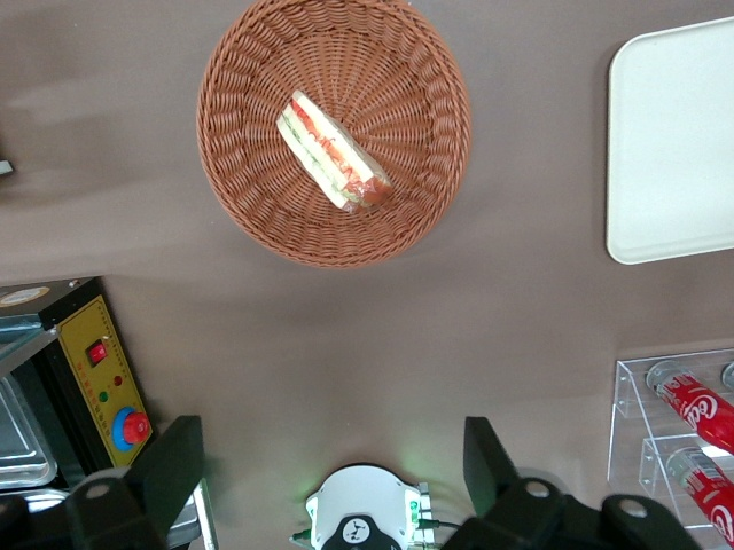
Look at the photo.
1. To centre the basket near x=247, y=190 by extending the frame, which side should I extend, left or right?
Left.
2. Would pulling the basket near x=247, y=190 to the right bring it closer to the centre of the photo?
Yes.
